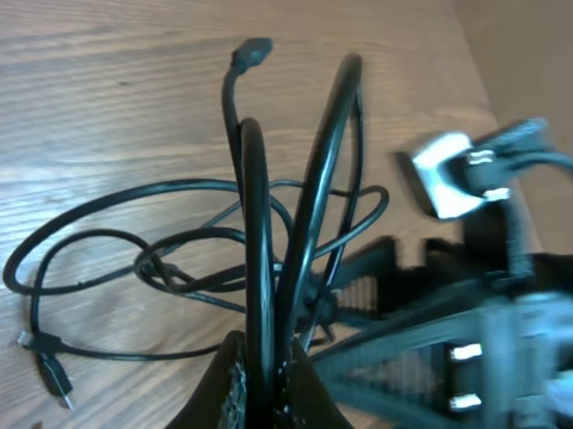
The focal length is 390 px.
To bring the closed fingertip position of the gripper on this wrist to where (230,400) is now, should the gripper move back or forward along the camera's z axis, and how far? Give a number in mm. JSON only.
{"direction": "back", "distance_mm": 30}

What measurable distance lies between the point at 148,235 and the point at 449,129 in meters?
0.576

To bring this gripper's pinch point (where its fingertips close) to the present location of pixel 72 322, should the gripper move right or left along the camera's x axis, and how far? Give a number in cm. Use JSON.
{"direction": "left", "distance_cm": 15.2}

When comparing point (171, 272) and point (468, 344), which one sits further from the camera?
point (171, 272)

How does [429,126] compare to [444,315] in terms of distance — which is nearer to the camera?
[444,315]

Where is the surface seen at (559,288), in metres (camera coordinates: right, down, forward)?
(0.113, 0.031, 0.164)

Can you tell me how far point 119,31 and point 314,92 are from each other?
241 mm

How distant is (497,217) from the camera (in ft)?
0.580

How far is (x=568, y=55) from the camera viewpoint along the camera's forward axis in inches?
28.41

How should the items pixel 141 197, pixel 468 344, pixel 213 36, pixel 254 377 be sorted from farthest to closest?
pixel 213 36 → pixel 141 197 → pixel 468 344 → pixel 254 377

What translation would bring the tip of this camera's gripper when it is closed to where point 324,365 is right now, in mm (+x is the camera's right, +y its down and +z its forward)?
(20, 26, 59)

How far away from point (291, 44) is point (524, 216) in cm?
62.2

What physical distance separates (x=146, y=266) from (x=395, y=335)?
23.0cm

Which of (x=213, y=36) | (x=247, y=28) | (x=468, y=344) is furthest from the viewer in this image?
(x=247, y=28)

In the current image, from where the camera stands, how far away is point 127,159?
1.077 feet

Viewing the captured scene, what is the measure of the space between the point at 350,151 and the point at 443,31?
450 millimetres

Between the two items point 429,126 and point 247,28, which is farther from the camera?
point 429,126

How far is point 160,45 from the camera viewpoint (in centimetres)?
37.4

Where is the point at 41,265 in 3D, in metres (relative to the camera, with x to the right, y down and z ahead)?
(-0.178, 0.037, 0.271)

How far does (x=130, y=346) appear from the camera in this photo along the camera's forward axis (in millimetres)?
296

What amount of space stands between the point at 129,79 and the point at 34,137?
0.331ft

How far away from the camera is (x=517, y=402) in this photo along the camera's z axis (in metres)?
0.152

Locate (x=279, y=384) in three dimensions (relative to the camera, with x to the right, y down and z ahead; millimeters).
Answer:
(-1, 35, 80)

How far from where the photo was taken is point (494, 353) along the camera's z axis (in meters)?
0.149

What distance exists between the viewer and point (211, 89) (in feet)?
1.312

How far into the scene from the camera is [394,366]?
0.153 meters

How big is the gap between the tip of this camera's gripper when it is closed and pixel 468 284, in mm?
104
